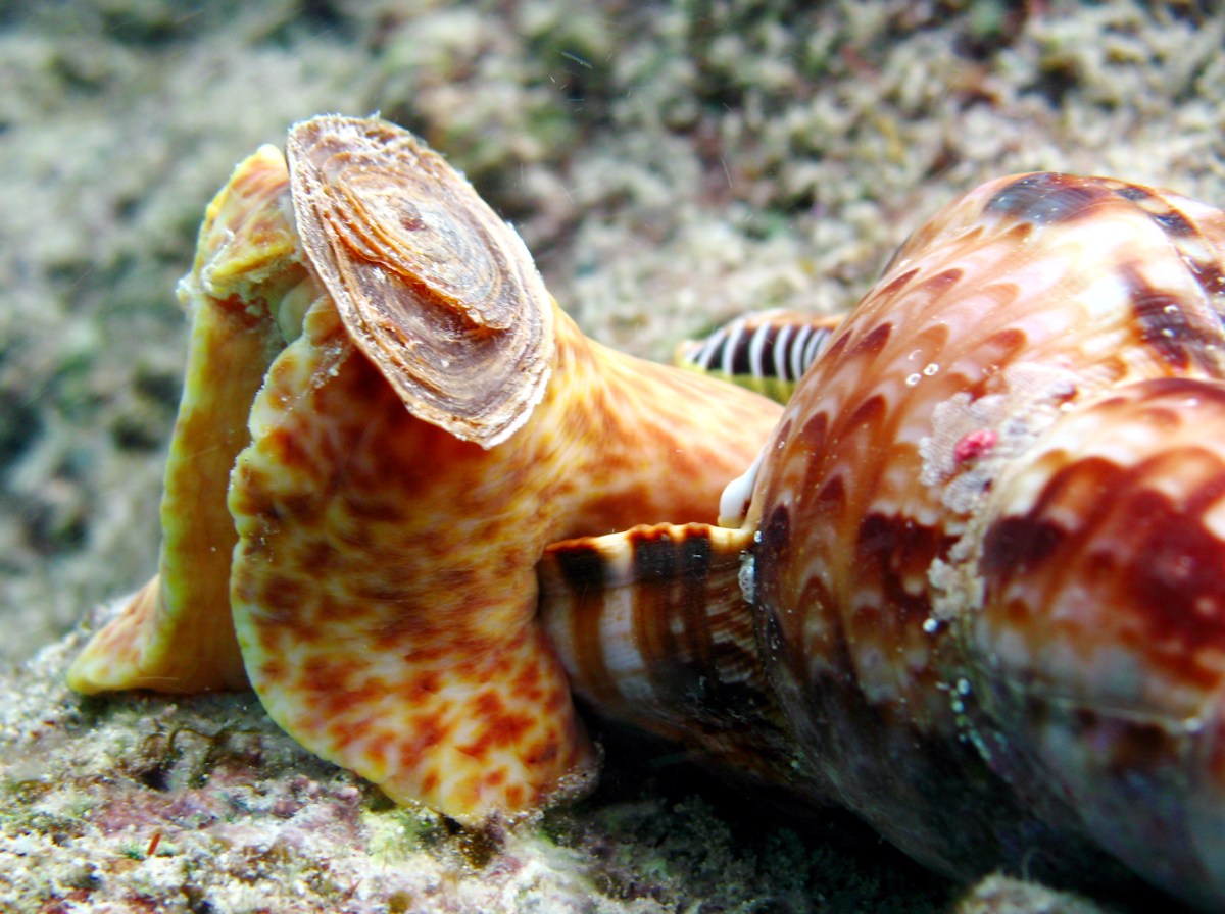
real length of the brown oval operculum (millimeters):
70
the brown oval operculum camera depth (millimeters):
196
